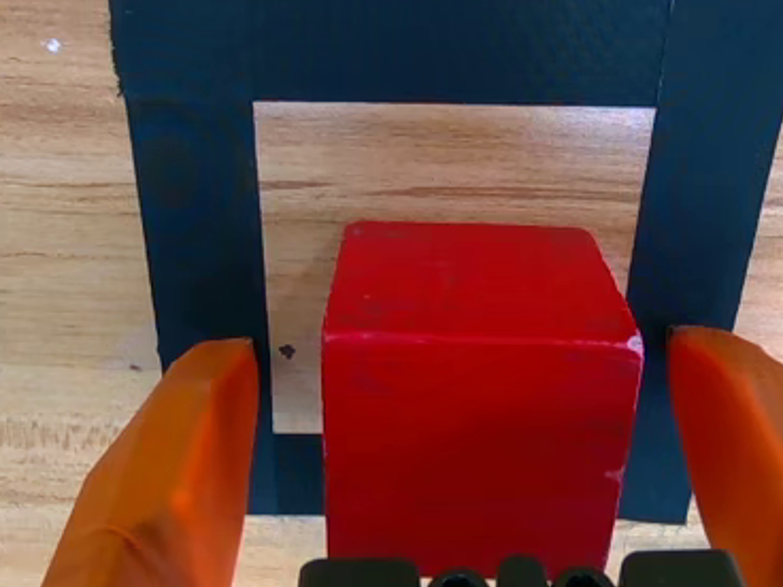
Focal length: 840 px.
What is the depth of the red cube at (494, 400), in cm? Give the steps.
Physical span ~ 4.0 cm
Edge pixels: (325, 396), (635, 404)
Apparent span = sqrt((635 - 325)**2 + (404 - 396)**2) = 310 px
Depth = focal length * physical span / apparent span = 840 * 4.0 / 310 = 10.8 cm
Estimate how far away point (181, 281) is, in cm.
14.4
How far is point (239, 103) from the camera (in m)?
0.130
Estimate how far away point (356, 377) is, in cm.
10.6
